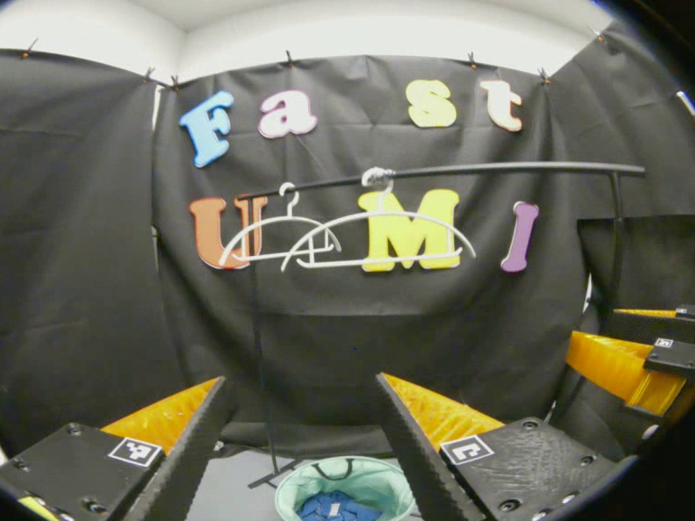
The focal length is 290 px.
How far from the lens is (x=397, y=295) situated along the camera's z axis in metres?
0.899

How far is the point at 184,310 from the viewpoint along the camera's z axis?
93.0 centimetres

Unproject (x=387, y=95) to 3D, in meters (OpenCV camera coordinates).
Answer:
(0.161, -0.648, 0.847)

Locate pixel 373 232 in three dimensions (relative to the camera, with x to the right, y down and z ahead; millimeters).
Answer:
(83, -100, 899)

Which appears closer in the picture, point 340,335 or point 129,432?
point 129,432

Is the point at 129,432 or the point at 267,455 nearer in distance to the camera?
the point at 129,432

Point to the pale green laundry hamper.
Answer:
[295, 490]

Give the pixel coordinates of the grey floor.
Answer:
[233, 495]

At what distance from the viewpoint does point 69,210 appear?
533 mm

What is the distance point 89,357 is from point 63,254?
360mm

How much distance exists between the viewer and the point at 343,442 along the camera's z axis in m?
0.967

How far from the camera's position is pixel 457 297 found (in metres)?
0.895

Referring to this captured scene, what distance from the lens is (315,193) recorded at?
2.956 ft

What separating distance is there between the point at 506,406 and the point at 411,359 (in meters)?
0.588

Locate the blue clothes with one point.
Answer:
[339,511]

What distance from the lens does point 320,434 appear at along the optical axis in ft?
3.193

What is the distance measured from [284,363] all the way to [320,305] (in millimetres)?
281

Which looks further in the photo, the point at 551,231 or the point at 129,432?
the point at 551,231

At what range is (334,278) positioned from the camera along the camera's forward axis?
2.935ft

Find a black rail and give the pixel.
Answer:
(495, 168)

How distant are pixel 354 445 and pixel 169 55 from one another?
2.510 metres
